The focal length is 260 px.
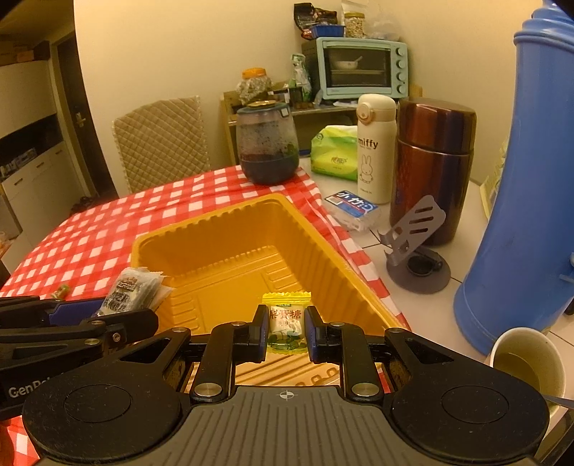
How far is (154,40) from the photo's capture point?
919mm

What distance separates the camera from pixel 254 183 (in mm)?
549

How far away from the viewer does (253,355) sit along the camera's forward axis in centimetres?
9.0

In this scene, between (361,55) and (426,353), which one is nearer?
(426,353)

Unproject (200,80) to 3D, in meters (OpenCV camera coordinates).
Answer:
(-0.425, -0.835, 1.105)

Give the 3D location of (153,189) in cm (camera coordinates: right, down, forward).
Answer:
(-33.9, -14.8, 61.9)

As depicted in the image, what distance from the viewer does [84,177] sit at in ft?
8.06

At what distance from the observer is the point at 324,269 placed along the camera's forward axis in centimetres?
26.4

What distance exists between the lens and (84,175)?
2.45 metres

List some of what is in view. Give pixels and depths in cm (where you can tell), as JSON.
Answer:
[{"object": "paper cup", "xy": [527, 361]}, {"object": "small yellow wrapped candy", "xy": [285, 321], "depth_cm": 12.9}]

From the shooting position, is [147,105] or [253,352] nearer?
[253,352]

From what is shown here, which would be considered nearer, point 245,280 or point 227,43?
point 245,280

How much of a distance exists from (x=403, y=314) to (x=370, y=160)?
253 millimetres

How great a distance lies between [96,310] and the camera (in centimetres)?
14.9

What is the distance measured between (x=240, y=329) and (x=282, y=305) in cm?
4.5

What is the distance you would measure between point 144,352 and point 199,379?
0.03 metres

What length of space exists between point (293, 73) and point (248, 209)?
1.10m

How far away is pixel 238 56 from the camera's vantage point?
1076 millimetres
